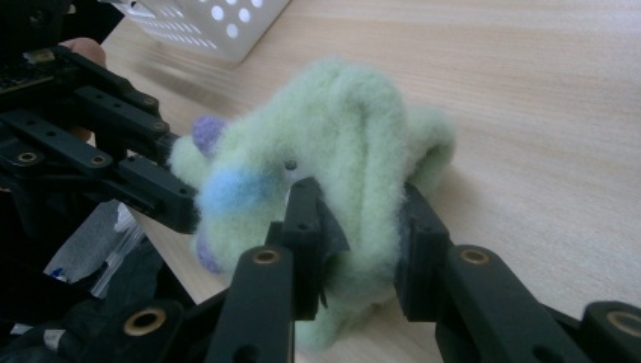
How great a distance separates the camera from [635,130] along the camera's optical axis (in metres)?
0.11

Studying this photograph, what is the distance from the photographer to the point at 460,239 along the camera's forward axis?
0.384 ft

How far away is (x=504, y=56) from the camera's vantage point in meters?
0.14

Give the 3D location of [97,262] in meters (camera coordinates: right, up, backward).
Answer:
(-0.946, -0.345, -1.388)

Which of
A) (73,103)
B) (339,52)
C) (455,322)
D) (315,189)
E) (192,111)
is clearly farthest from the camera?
(192,111)

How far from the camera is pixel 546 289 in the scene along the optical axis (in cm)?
9.8

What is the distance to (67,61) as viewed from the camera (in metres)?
0.17

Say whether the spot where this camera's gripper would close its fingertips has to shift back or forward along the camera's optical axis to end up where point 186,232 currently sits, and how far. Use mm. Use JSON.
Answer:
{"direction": "forward", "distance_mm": 29}

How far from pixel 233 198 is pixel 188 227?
5.8cm

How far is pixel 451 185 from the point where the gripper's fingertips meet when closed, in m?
0.05

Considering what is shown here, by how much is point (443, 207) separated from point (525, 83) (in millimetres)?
63

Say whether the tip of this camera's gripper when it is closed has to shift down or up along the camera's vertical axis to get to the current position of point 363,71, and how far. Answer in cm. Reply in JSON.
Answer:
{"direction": "up", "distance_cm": 3.4}

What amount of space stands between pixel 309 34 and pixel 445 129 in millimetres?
170

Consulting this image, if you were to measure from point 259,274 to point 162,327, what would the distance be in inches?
0.69

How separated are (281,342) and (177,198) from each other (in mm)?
100

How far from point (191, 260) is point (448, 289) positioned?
0.15m

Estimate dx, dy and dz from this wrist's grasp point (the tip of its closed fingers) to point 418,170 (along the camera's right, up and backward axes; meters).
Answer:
(0.020, 0.010, 0.016)

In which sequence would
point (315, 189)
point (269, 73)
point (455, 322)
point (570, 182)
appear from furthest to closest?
point (269, 73) → point (570, 182) → point (315, 189) → point (455, 322)

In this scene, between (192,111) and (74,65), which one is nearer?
(74,65)

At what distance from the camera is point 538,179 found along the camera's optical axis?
114 millimetres

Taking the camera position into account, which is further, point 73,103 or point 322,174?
point 73,103

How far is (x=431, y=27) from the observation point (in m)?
0.18

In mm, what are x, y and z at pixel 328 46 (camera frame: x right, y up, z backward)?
(6, 88, -213)

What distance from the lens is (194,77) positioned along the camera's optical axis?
11.30 inches

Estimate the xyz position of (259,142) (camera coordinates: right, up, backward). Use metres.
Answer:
(-0.017, 0.011, -0.092)

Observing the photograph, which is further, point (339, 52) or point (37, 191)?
point (339, 52)

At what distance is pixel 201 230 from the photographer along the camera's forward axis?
106 mm
